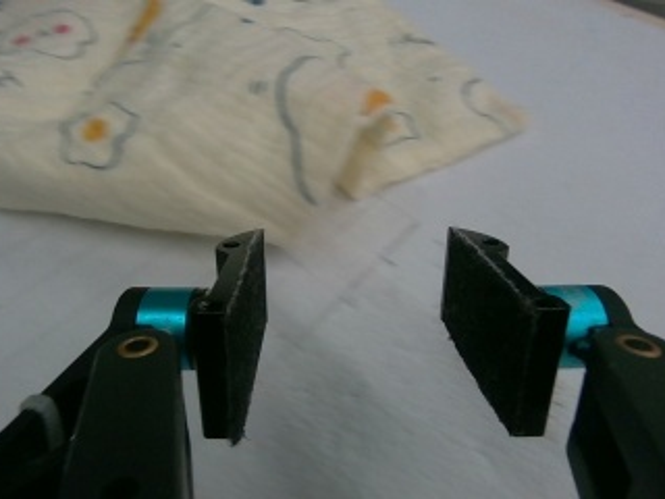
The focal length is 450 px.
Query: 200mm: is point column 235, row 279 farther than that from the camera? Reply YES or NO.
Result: NO
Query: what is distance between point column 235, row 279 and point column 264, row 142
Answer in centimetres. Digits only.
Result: 9
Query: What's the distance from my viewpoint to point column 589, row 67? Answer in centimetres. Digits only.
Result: 27
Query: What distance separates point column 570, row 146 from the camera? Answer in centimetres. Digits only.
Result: 22
